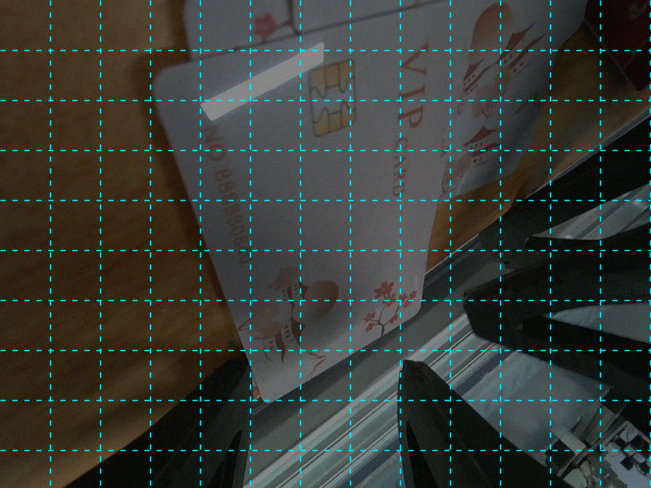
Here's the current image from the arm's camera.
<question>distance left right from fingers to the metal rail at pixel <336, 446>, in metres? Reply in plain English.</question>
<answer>I need to move sideways to line up with the metal rail at pixel <336, 446>, and the move is 0.004 m right.</answer>
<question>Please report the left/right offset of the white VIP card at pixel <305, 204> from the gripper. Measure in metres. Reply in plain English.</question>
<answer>With respect to the gripper tips, the lateral displacement of the white VIP card at pixel <305, 204> is 0.004 m left.</answer>
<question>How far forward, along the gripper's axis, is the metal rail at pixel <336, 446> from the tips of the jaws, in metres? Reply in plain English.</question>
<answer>The along-axis distance from the fingertips to the metal rail at pixel <336, 446> works out to 0.030 m.</answer>
